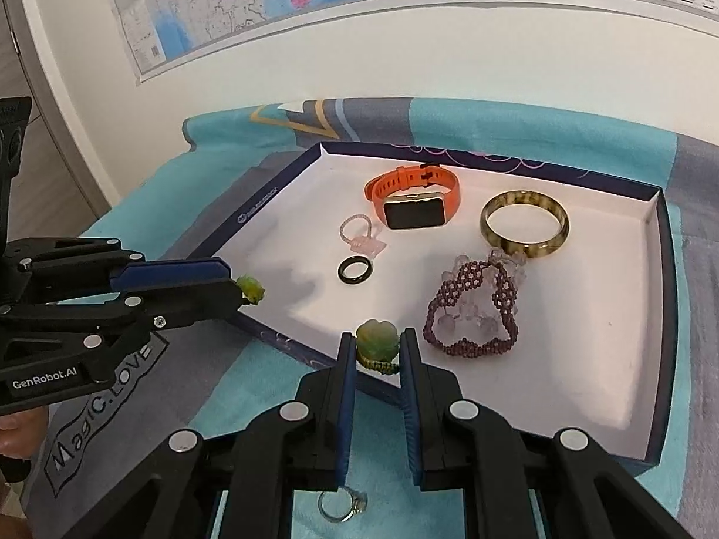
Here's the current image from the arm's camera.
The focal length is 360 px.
Give your best guess for how wide the orange smartwatch is. -> Close to 6.2 cm.
